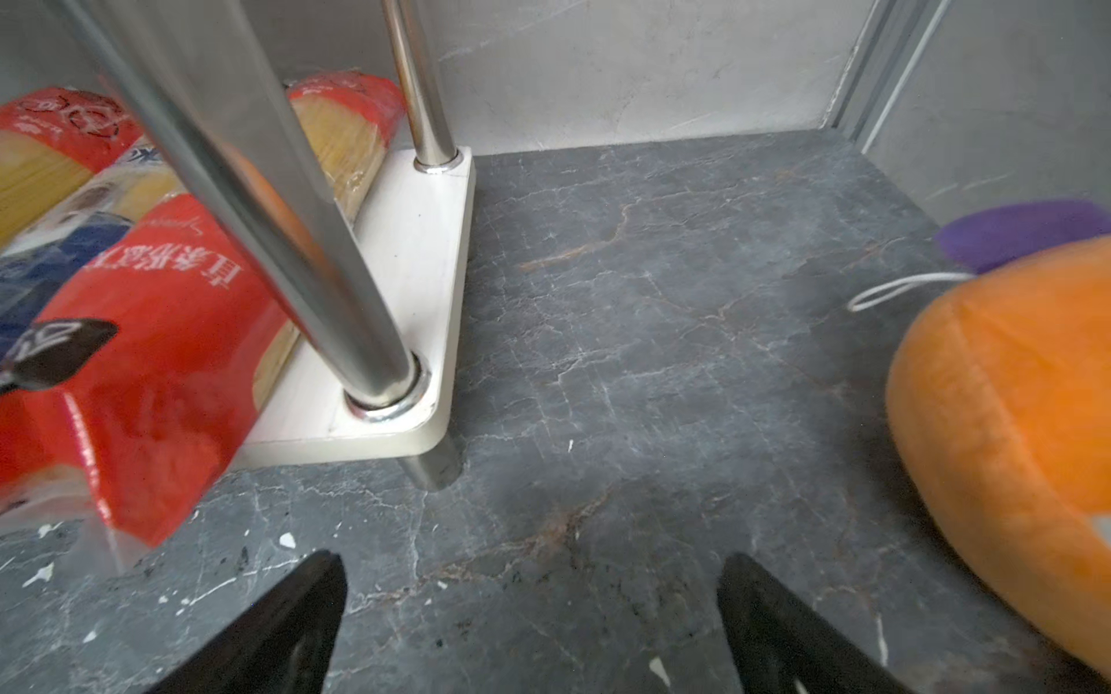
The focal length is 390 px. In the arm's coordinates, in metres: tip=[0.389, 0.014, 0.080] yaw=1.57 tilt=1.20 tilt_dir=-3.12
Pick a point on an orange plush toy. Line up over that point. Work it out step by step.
Orange plush toy: pixel (966, 442)
Spot straight below the gripper: (541, 623)
Error right in the image ≈ 0.128 m
Error up in the image ≈ 0.029 m
Image right, in the arm's axes = (cos(yaw), sin(yaw)) = (cos(1.57), sin(1.57)) = (0.001, 1.000)
Image up, in the arm's axes = (-sin(yaw), cos(yaw)) = (-1.000, 0.001)
Move = error right × image right + error up × image up = 0.128 × (0.001, 1.000) + 0.029 × (-1.000, 0.001) = (-0.029, 0.128) m
New position = tip + move = (0.389, 0.014) + (-0.029, 0.128) = (0.360, 0.142) m
Length of the move = √((-0.029)² + 0.128²) = 0.131 m
Already lined up (within 0.02 m)? 0.131 ≥ 0.02, so no
